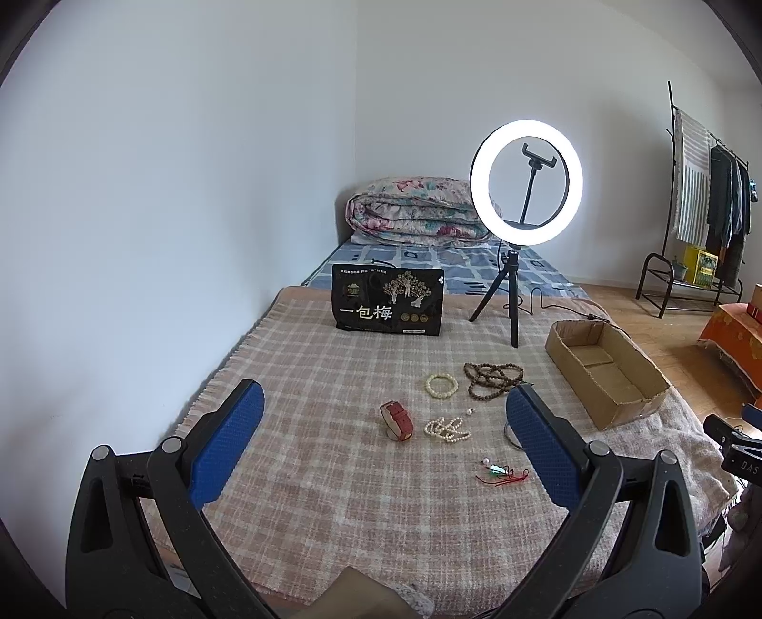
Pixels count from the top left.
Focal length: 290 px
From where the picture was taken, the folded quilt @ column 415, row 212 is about 134 cm away.
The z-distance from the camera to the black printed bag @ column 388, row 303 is 62 cm.
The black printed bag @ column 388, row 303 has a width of 15 cm.
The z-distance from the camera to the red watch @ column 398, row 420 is 36 cm.
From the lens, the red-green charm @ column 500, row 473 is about 31 cm away.
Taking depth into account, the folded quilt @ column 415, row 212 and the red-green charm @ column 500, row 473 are 121 cm apart.
